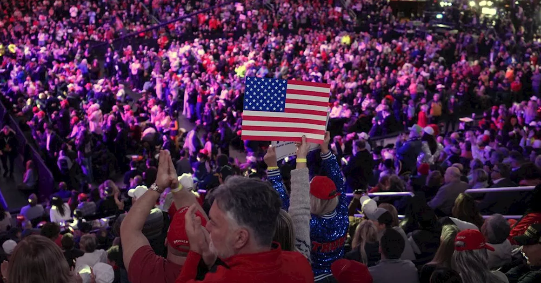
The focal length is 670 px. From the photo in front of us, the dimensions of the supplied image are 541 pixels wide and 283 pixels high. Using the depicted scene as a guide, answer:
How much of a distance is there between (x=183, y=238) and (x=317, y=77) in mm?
19230

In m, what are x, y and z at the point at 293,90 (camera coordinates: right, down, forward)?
(0.18, -0.41, 5.34)

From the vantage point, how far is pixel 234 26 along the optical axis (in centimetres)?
3004

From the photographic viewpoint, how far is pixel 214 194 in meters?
2.93

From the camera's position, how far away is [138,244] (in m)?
3.25

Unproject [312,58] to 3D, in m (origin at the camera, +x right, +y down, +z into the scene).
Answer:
(1.50, -2.98, 24.18)

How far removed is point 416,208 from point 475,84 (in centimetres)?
1448

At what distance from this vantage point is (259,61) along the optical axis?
24.3 meters

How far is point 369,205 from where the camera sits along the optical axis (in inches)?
270

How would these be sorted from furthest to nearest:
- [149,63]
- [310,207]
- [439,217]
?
[149,63]
[439,217]
[310,207]

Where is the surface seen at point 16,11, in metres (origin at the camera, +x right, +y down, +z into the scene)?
(-11.06, -5.65, 29.19)

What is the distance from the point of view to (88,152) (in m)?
15.5

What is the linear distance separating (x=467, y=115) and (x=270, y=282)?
57.4 feet

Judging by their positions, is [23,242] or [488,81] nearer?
[23,242]

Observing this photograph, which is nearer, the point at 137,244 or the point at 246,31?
the point at 137,244

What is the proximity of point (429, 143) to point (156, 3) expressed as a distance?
21.9m

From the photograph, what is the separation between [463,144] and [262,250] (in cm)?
1046

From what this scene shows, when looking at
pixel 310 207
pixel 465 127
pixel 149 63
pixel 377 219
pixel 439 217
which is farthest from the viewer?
pixel 149 63

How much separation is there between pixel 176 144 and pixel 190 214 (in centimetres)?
1328

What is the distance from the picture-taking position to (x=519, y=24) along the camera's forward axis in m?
28.4

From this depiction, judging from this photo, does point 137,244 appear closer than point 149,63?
Yes

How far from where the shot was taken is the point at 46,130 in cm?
1532

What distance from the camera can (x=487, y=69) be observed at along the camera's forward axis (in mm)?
20985
